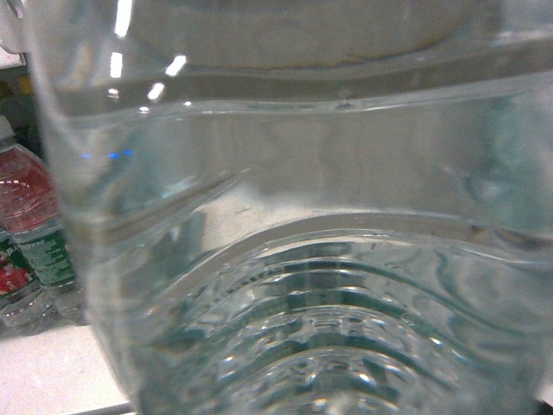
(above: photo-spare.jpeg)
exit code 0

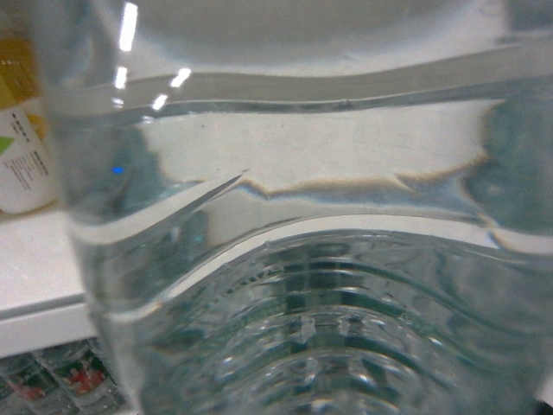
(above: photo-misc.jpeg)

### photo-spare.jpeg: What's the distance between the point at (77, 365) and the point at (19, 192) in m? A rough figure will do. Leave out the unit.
0.17

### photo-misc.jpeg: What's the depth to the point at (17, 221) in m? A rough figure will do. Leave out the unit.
0.35

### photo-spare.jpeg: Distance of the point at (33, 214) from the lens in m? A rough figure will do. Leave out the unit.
0.31

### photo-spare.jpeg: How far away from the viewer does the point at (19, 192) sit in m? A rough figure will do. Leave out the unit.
0.30

